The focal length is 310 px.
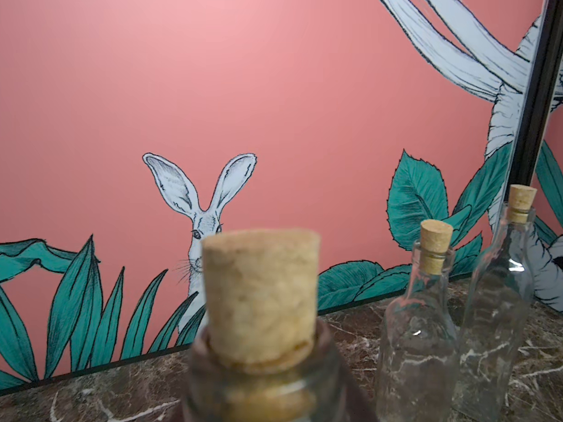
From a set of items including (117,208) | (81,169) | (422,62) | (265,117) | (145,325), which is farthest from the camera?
(422,62)

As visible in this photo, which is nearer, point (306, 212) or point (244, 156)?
point (244, 156)

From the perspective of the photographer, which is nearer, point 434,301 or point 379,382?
point 434,301

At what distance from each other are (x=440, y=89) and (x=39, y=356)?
0.776 m

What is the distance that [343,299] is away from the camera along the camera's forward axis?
0.636 metres

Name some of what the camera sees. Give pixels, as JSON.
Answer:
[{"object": "cork", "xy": [260, 296]}]

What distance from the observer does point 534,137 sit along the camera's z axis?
645 mm

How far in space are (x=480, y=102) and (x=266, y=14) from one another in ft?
1.517

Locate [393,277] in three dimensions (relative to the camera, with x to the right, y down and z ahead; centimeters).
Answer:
(23.6, 12.8, 67.0)

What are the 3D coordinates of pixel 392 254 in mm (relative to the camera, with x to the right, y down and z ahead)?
(228, 81, 650)

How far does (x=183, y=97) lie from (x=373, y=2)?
332 millimetres

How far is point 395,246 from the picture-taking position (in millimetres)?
646

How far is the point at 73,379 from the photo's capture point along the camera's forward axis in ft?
1.441

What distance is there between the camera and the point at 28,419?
385 mm

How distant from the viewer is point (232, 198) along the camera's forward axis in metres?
0.485

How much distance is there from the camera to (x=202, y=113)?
1.409ft

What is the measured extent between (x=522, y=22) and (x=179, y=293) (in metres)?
0.786

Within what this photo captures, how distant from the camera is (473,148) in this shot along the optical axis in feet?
2.109
